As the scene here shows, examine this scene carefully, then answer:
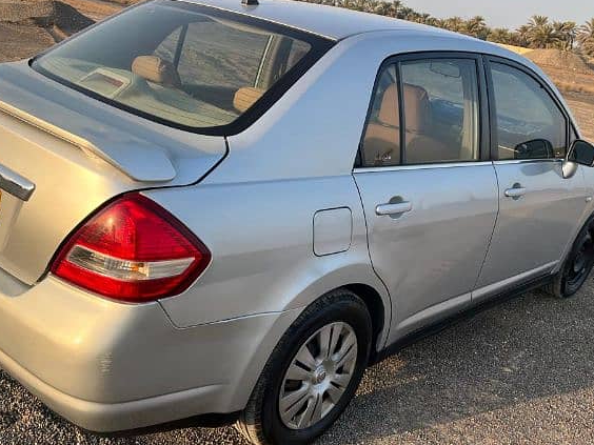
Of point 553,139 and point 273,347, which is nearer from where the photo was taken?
point 273,347

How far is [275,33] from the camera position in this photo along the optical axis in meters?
2.99

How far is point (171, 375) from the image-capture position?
2256 mm

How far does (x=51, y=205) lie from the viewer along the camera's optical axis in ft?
7.14

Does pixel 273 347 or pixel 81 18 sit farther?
pixel 81 18

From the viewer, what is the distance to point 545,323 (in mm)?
4668

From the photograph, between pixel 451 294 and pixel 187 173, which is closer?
pixel 187 173

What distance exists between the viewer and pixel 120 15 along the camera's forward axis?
3.56 metres

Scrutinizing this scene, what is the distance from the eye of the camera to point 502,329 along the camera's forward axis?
447cm

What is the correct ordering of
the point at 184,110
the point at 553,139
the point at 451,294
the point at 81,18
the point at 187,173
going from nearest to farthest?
the point at 187,173 → the point at 184,110 → the point at 451,294 → the point at 553,139 → the point at 81,18

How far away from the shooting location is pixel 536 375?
154 inches

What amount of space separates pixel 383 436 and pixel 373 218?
1.06 meters

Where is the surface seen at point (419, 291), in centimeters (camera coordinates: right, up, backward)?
(58, -33, -324)

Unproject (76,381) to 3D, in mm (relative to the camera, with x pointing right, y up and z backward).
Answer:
(-692, -500, -2147)

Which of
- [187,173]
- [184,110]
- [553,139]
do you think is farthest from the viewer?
[553,139]

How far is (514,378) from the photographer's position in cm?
384

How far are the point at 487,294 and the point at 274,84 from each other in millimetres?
1923

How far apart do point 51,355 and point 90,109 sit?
94 centimetres

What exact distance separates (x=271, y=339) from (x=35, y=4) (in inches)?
891

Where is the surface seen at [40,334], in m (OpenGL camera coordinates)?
(-0.81, -0.35, -2.17)

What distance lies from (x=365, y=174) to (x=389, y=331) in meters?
0.81

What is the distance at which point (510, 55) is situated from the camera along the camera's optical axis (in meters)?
3.95

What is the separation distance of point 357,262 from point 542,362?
1.97 metres
